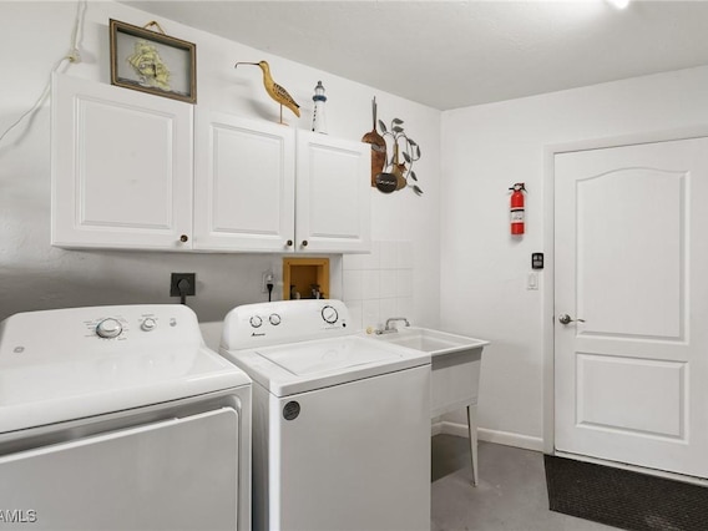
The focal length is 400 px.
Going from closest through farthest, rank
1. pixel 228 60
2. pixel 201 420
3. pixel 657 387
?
pixel 201 420 → pixel 228 60 → pixel 657 387

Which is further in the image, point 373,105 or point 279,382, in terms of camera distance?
point 373,105

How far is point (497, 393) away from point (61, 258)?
2769 mm

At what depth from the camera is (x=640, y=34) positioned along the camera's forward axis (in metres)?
2.02

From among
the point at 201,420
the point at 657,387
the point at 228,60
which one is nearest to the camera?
the point at 201,420

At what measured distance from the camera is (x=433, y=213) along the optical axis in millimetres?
3108

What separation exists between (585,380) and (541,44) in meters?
2.09

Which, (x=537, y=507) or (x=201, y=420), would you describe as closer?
(x=201, y=420)

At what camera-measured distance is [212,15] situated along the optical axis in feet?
6.05

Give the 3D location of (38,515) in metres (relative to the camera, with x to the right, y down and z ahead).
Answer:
(-0.74, 0.58, 0.93)

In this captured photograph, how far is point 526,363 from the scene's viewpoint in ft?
9.34

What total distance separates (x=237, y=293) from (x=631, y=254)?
2.41m

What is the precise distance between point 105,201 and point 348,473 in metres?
1.32

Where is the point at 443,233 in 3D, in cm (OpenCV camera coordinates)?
(70, -25, 317)

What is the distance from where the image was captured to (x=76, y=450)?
968 mm

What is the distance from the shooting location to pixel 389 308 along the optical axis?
277 cm

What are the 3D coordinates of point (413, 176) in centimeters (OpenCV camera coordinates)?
(43, -65, 295)

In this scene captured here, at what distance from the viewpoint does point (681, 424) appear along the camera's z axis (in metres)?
2.45

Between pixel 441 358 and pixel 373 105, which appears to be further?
pixel 373 105

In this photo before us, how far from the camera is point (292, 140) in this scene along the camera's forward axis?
188cm

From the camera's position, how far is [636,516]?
2.07 meters

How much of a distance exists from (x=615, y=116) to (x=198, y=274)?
2.70 meters

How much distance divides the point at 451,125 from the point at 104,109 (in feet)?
7.94
